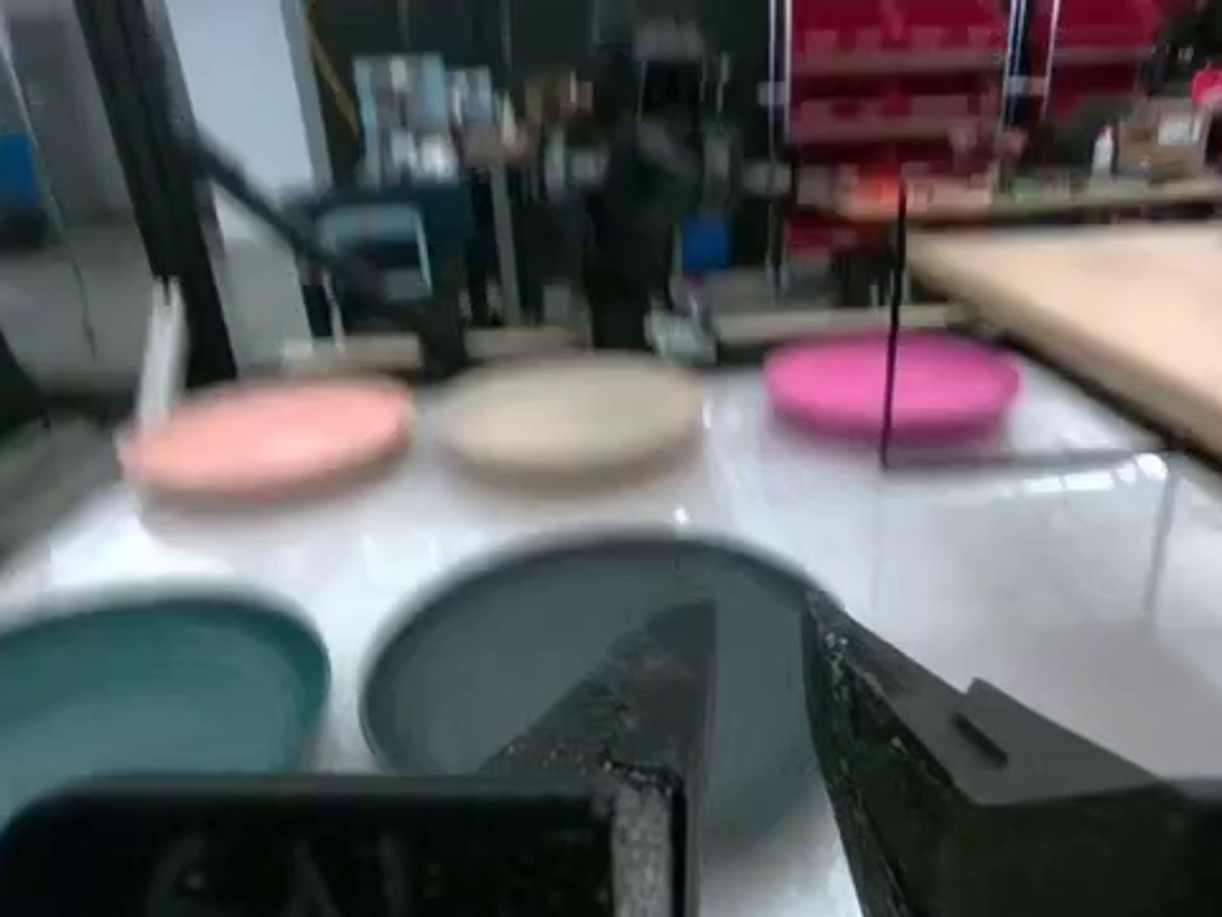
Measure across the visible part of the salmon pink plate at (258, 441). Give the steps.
Real size ≈ 18.4 cm
Opposite edges: (120, 448), (407, 432)
Size in the image = √((407 − 120)² + (448 − 432)²) = 287 px
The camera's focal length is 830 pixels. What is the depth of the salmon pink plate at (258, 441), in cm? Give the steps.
Distance from the camera = focal length × real size ÷ size in the image = 830 × 18.4 ÷ 287 = 53.2 cm
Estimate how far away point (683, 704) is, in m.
0.070
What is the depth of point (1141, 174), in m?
2.796
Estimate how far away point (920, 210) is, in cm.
261.8
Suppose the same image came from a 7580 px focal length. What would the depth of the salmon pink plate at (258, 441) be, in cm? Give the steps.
Distance from the camera = focal length × real size ÷ size in the image = 7580 × 18.4 ÷ 287 = 486.0 cm
